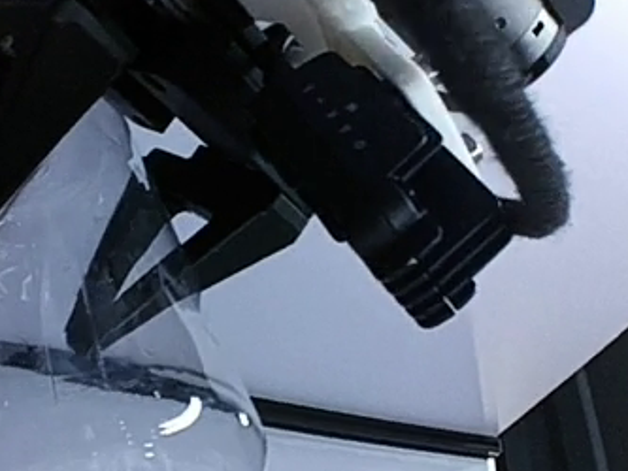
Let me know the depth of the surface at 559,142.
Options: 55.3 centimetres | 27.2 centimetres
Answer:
55.3 centimetres
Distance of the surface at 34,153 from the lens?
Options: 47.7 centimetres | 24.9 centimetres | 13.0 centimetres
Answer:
13.0 centimetres
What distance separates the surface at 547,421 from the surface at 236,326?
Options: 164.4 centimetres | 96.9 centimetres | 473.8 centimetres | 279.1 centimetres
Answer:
279.1 centimetres
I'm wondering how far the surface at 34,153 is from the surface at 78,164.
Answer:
1.0 centimetres
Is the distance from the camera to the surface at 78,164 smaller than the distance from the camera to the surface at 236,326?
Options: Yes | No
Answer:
Yes
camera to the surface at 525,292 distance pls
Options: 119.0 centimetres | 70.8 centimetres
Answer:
70.8 centimetres
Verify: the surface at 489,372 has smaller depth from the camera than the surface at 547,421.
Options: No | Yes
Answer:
Yes
